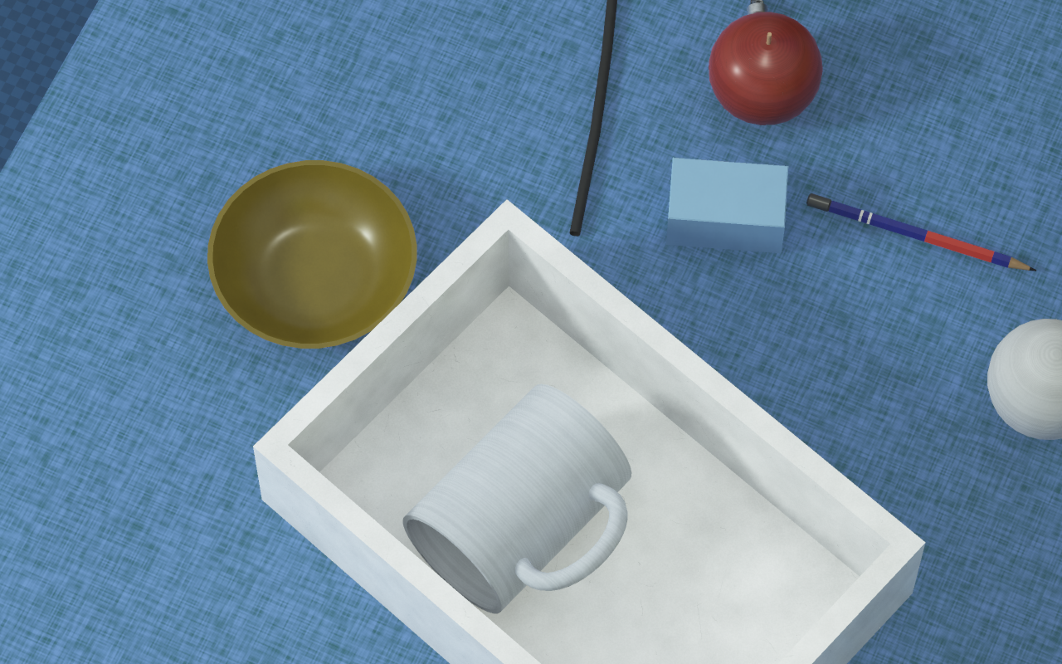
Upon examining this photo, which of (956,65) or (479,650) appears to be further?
(956,65)

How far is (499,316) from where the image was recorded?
2146mm

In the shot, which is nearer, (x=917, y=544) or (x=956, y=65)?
(x=917, y=544)

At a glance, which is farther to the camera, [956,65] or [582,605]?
[956,65]

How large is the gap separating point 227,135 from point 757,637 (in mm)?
428

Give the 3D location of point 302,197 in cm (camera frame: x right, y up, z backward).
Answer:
(-13.0, 7.7, -216.5)

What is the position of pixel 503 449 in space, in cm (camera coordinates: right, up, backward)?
(-1.5, -6.3, -203.7)

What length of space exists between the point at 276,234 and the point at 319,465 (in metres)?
0.147

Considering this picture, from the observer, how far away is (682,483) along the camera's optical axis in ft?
6.902

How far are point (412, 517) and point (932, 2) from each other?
0.463 m

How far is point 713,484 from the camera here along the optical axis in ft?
6.901

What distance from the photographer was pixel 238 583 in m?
2.082

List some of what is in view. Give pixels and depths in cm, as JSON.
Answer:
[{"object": "bowl", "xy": [312, 254], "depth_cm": 216.1}, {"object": "block", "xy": [727, 205], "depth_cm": 214.1}]

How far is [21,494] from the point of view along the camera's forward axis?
6.903 ft

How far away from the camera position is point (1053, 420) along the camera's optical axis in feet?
6.798

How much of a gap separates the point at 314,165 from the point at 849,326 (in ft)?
1.034

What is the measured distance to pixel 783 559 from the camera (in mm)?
2085

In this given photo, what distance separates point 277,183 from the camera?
7.077ft
